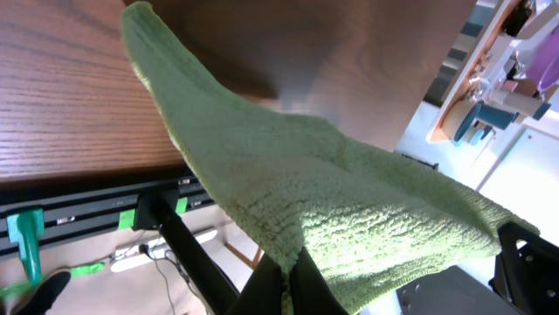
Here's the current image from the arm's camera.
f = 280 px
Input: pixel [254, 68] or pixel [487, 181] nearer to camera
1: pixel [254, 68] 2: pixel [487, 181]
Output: 1
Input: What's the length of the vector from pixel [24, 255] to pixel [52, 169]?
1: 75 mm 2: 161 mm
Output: 1
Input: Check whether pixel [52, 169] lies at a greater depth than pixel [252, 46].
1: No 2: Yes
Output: 1
